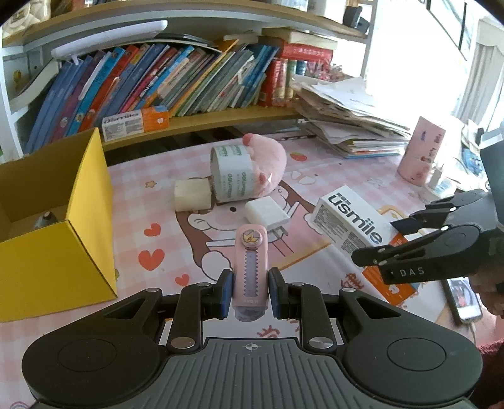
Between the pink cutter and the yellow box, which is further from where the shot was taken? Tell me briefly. Farther: the yellow box
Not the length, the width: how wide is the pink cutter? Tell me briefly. That'd be about 1.8 centimeters.
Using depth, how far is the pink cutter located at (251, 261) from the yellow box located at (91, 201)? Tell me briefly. The distance is about 19.5 centimeters.
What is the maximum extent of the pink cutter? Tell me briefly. Probably 6.0 centimeters.
